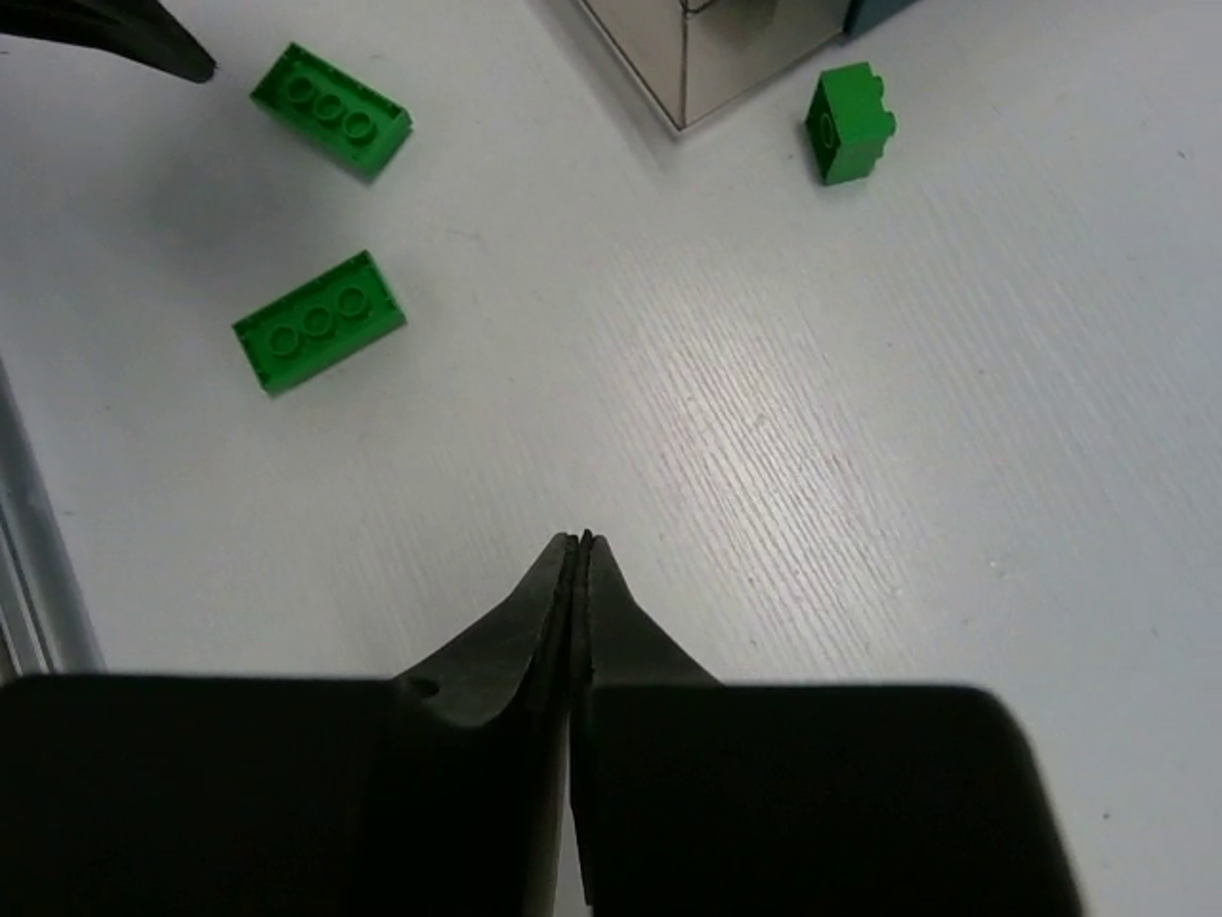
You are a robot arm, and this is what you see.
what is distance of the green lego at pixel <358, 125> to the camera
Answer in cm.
~32.1 cm
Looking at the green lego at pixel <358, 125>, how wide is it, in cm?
~3.1 cm
